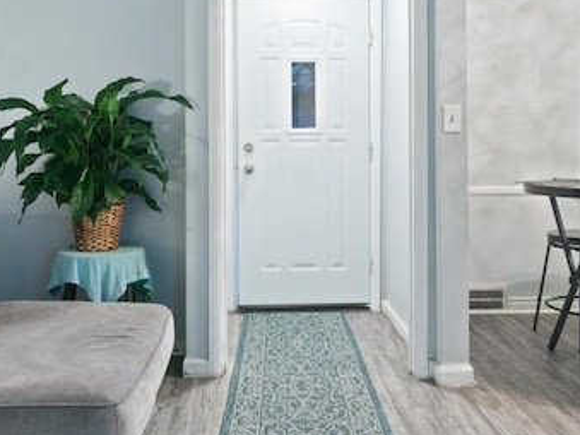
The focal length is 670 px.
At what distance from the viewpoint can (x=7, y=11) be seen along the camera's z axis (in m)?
3.30

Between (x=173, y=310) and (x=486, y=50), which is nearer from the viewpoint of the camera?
(x=173, y=310)

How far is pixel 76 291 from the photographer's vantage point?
2.93 meters

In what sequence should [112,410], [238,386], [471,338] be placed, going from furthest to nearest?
[471,338], [238,386], [112,410]

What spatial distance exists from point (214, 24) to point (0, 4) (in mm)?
1190

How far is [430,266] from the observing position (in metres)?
3.08

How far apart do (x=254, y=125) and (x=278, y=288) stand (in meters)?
1.07

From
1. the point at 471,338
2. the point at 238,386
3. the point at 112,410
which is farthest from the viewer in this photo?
the point at 471,338

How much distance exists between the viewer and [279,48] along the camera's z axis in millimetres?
4308

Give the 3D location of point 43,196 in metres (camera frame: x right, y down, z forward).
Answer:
(-1.26, -0.11, 3.37)

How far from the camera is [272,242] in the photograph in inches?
173

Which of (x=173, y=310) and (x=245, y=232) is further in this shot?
(x=245, y=232)

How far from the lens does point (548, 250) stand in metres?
4.04

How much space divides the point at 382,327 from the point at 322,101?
1.48 metres

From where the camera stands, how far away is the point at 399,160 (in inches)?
147

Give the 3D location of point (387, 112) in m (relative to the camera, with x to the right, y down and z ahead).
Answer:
(0.59, -0.64, 4.10)

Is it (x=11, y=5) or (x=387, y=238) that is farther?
(x=387, y=238)

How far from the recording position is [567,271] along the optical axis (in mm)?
4452

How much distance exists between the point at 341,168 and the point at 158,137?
1449 millimetres

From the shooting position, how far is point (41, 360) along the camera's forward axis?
5.78ft

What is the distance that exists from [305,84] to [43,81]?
170 cm

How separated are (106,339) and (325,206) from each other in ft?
8.48

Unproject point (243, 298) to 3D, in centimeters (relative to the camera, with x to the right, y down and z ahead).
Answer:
(-30, 53, 440)
